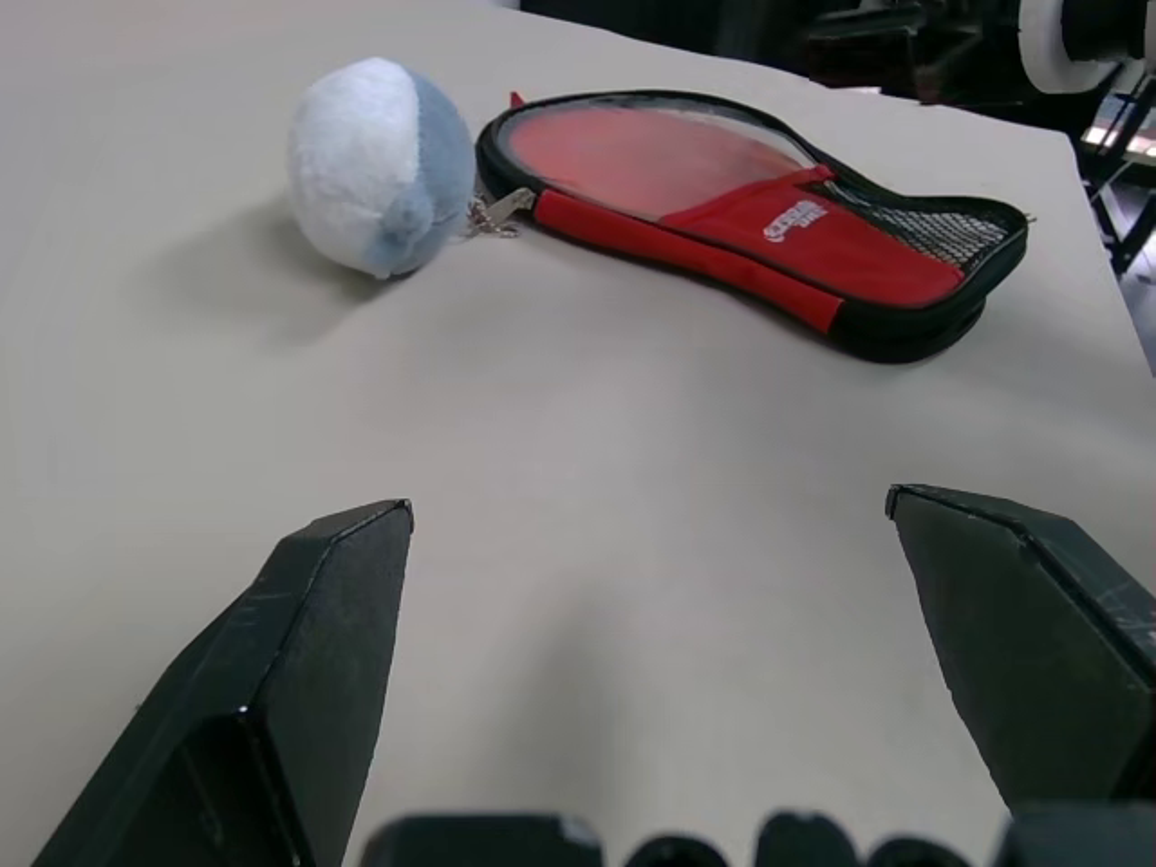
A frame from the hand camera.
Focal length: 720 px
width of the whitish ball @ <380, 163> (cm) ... 6.7
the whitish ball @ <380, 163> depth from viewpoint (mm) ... 228
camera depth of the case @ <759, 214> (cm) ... 30.8
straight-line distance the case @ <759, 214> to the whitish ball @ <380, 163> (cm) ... 16.4
